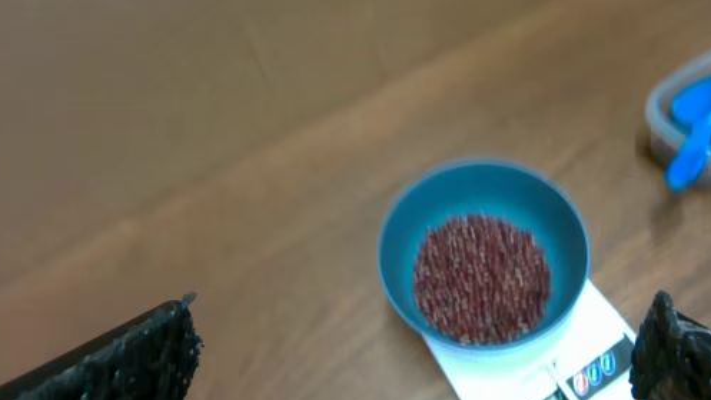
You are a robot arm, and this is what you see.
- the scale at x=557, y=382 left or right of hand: Right
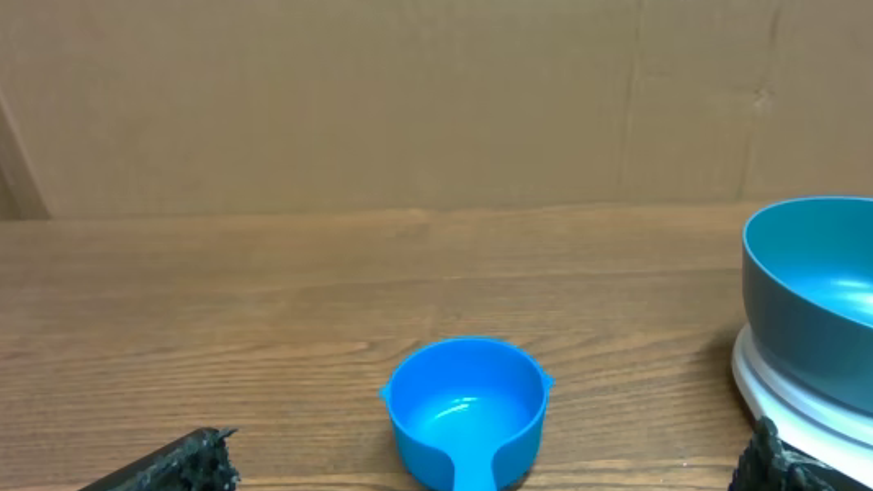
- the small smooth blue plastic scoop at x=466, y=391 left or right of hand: Left
